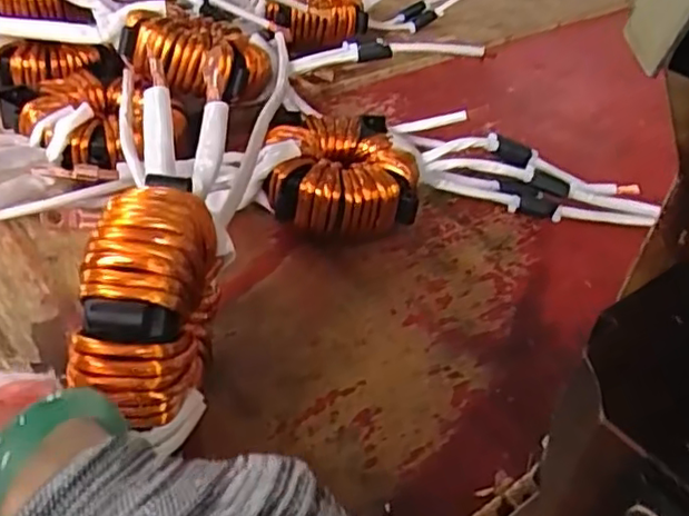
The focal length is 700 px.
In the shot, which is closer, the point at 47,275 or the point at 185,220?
the point at 185,220

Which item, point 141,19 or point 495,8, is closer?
point 141,19

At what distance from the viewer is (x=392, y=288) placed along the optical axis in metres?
0.49

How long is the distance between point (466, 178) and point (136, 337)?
355 millimetres

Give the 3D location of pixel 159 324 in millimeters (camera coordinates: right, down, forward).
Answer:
(-77, 28, 292)

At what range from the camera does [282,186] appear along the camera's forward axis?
491 millimetres

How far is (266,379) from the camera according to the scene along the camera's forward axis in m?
0.41

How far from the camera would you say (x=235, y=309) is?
17.94 inches

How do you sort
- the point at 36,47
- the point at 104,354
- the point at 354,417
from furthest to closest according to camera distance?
the point at 36,47, the point at 354,417, the point at 104,354

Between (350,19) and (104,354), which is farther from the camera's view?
(350,19)

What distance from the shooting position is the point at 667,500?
0.483ft

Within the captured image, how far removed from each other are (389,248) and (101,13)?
0.30 metres

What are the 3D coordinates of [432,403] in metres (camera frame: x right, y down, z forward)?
(0.052, 0.087, 0.414)

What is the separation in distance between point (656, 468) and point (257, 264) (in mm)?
368

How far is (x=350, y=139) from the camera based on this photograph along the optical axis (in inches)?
21.37

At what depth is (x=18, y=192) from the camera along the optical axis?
1.584ft

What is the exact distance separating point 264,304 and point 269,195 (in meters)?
0.09

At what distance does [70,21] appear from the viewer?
21.74 inches

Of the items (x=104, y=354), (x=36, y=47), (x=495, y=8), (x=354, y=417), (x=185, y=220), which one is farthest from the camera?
(x=495, y=8)

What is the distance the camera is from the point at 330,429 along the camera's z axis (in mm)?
391

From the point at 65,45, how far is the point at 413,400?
0.41 meters

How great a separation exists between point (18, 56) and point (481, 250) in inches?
16.21

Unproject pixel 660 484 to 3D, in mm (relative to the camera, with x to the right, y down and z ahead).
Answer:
(67, 48, 148)
